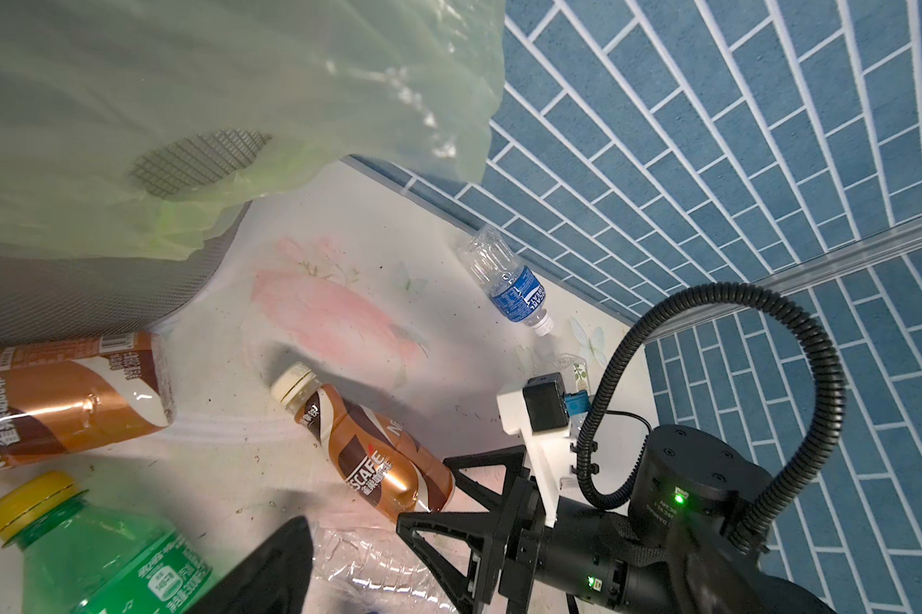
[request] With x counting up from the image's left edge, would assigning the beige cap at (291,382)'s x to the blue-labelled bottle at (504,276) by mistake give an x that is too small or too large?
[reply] Too small.
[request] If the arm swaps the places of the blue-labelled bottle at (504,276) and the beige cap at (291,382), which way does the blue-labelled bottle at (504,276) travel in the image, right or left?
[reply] Left.
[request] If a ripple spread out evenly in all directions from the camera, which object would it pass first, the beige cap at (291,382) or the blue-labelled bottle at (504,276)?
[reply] The beige cap.
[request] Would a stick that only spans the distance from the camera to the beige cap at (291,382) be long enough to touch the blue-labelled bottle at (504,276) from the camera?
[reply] No.
